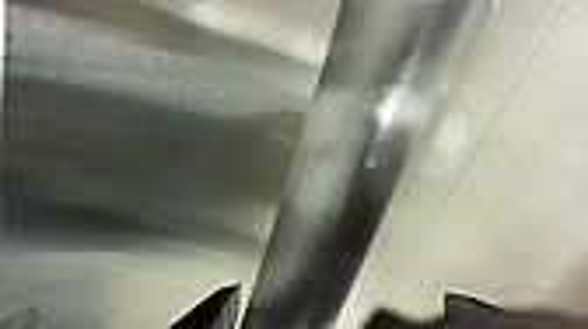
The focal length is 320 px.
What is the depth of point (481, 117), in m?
0.73
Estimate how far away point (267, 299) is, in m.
0.13
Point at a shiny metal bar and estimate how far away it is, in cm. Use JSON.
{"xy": [390, 61], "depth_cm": 9.7}
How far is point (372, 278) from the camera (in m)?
0.87
